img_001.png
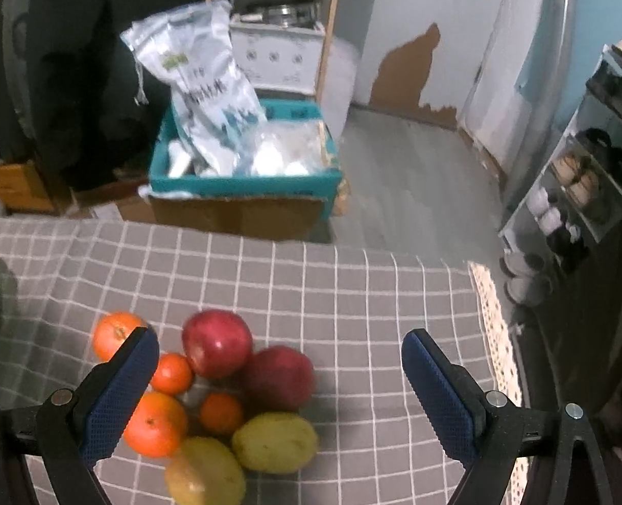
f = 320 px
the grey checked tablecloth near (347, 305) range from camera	38.4 centimetres.
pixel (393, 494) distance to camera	25.0 centimetres.
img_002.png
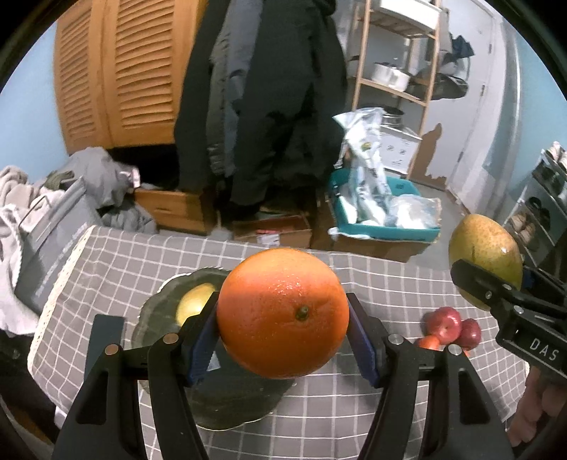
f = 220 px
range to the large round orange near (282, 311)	7.9 centimetres.
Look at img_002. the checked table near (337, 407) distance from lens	21.4 centimetres.
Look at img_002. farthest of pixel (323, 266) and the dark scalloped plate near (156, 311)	The dark scalloped plate near (156, 311).
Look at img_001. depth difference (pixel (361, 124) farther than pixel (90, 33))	109.6 centimetres.
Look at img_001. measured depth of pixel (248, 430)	23.5 centimetres.
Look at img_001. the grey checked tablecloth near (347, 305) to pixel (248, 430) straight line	19.7 centimetres.
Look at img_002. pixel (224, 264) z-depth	37.8 centimetres.
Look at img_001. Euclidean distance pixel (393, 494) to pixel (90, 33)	82.0 centimetres.
